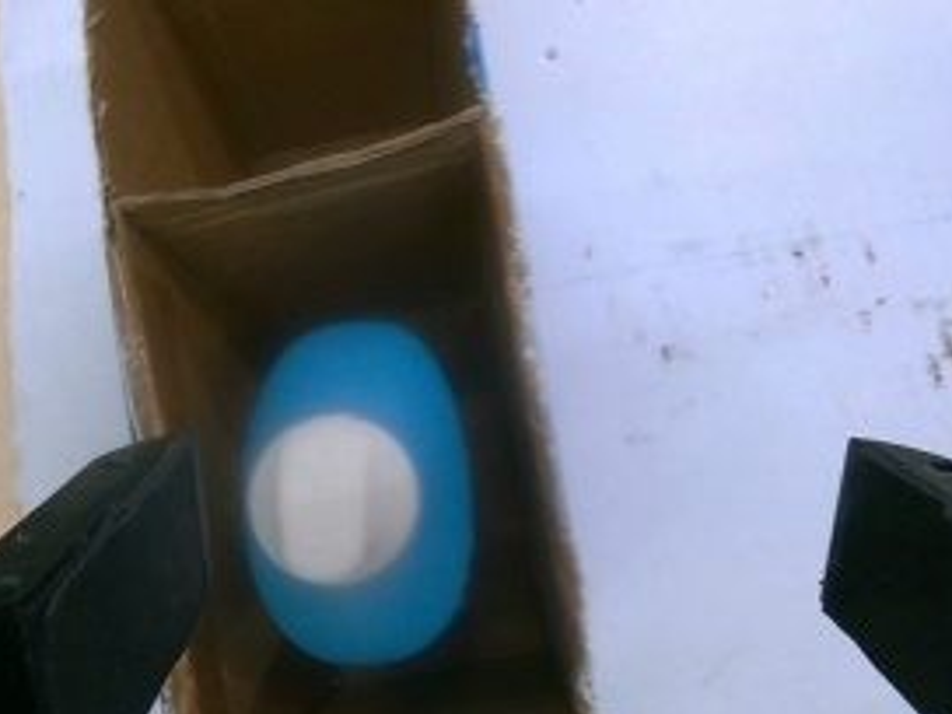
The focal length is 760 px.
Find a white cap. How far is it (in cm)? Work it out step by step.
Pixel: (330, 495)
Endpoints: (273, 560), (394, 438)
Size in pixels = √((394 − 273)² + (560 − 438)²) = 172 px
Physical size ≈ 3.2 cm
Depth = focal length × physical size / size in pixels = 760 × 3.2 / 172 = 14.1 cm
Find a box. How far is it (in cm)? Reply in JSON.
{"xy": [306, 183], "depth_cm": 19.2}
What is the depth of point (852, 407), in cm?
33.0
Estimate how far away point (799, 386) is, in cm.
33.2
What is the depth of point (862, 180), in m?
0.343
